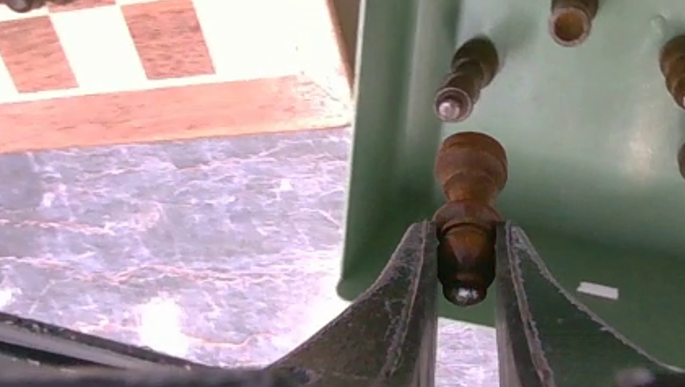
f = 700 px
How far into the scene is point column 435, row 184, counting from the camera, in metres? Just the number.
0.291
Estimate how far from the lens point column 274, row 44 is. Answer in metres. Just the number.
0.257
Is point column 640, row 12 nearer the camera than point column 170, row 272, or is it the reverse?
point column 640, row 12
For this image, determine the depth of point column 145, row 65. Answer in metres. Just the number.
0.281
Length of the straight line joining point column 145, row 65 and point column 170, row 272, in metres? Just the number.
0.125
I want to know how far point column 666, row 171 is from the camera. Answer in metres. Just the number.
0.254
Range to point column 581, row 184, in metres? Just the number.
0.269
